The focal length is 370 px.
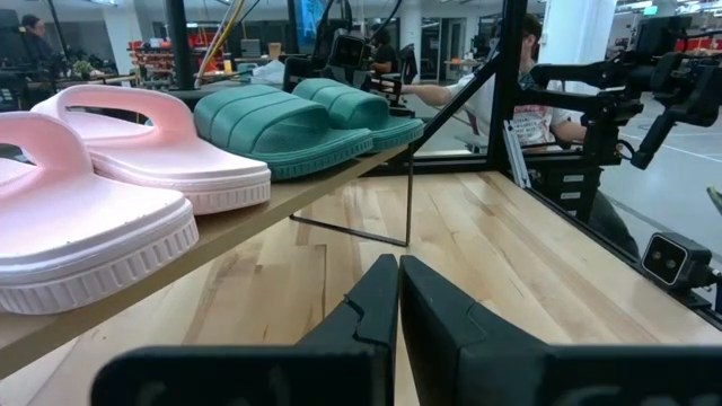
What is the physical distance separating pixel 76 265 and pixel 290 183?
0.629ft

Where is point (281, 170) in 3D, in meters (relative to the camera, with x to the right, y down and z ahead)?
(-0.072, -0.031, 0.320)

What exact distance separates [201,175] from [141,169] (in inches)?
1.68

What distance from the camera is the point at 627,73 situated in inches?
28.23

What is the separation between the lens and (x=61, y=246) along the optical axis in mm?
159

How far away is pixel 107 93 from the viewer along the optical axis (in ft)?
0.944

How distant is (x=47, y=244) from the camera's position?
161 mm

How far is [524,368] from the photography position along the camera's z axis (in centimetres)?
3.9

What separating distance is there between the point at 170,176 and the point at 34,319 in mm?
109

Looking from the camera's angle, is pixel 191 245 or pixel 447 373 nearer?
pixel 447 373

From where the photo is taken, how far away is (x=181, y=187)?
242mm

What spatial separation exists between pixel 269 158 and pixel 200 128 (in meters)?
0.094

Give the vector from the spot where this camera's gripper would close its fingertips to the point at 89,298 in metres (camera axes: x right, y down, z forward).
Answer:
(-0.136, 0.023, 0.056)

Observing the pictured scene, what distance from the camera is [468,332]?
0.062 metres

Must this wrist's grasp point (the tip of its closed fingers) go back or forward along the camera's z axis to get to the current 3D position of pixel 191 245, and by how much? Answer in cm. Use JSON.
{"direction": "forward", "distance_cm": 9.8}

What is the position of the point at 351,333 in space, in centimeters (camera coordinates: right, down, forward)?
(-0.2, 2.1, 6.2)

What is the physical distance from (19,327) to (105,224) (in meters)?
0.055

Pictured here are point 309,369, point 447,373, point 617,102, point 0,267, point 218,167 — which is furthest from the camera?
point 617,102

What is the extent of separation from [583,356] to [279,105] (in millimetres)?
342

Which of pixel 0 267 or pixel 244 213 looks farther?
pixel 244 213

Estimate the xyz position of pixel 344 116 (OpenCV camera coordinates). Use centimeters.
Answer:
(-2.2, -10.3, 41.8)

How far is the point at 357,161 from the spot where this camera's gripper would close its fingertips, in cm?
29.6

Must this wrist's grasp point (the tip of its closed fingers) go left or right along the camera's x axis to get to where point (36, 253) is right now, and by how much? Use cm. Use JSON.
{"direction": "left", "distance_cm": 15.0}

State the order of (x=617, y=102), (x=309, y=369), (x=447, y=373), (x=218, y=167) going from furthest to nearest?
(x=617, y=102) > (x=218, y=167) > (x=447, y=373) > (x=309, y=369)

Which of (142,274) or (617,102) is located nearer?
(142,274)

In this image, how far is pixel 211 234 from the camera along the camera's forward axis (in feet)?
0.800

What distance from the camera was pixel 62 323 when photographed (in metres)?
0.164
